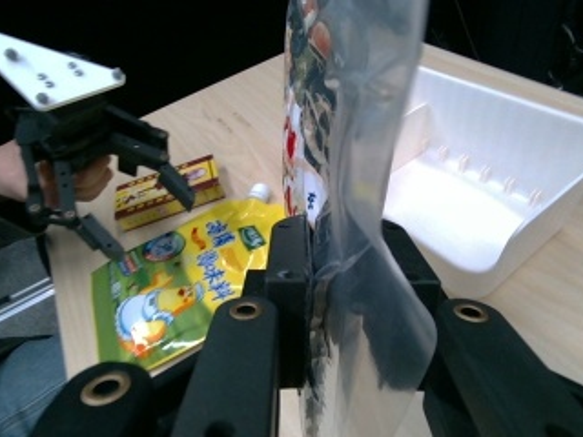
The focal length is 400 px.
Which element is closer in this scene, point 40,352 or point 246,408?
point 246,408

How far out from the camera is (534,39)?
129.3 cm

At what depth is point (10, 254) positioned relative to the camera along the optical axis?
148.0 centimetres

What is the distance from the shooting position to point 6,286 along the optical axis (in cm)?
136.2

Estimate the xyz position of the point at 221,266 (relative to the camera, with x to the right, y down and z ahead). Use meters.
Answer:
(-0.063, 0.043, 0.355)

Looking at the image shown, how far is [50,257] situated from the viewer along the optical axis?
44.5cm

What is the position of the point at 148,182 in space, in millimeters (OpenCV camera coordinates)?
(-166, -41, 462)

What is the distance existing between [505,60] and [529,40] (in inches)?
4.60

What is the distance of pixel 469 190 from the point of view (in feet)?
1.266

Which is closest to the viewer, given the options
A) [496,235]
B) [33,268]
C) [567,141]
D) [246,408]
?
[246,408]

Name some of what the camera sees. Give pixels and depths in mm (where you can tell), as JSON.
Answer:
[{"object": "bag", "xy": [347, 110]}, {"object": "pouch", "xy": [173, 281], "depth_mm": 352}, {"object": "tray", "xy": [472, 219], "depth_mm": 362}]

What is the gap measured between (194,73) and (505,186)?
0.952 m

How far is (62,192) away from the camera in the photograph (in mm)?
295

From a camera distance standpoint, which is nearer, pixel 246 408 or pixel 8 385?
pixel 246 408

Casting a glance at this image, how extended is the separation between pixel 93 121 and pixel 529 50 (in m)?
1.482

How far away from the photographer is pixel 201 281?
0.346 m

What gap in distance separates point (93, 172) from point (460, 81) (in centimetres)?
33.8

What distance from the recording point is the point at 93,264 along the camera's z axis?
1.384 feet
